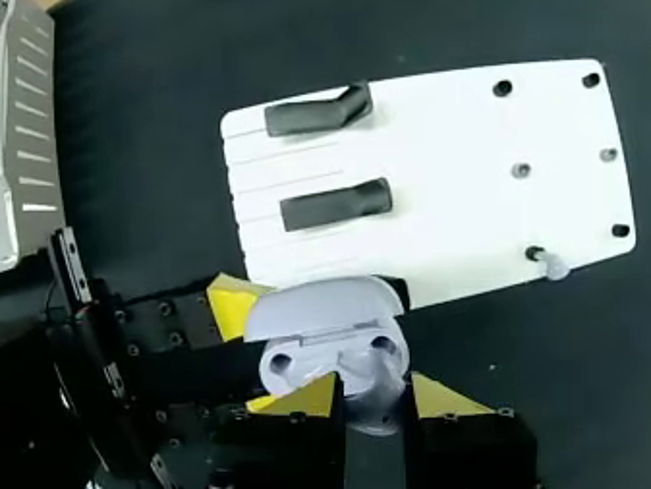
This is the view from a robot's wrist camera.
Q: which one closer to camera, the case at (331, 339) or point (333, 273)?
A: The case at (331, 339).
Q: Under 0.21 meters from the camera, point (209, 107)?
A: No.
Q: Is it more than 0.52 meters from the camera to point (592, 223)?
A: No.
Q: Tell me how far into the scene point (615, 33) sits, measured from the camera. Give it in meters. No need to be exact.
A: Roughly 0.25 meters.
